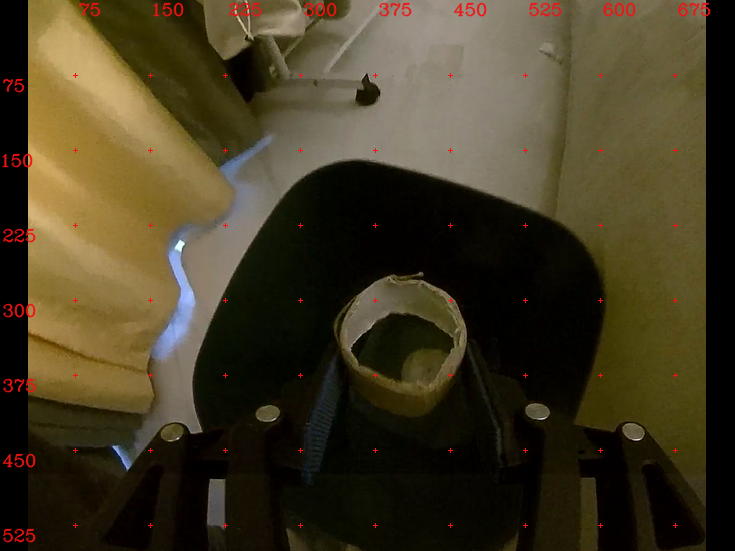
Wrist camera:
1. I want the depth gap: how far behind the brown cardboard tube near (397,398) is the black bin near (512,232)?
8.4 cm
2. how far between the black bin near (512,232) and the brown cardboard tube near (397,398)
13.2 cm
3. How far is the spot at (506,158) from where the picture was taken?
50.1 cm
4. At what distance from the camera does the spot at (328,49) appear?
68.8 cm
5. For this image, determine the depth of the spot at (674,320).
8.3 cm
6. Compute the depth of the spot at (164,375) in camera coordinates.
54.7 cm
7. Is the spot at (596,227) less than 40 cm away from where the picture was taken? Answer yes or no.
Yes
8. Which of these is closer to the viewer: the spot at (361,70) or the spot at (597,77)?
The spot at (597,77)
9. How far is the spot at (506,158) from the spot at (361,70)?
40.2 cm
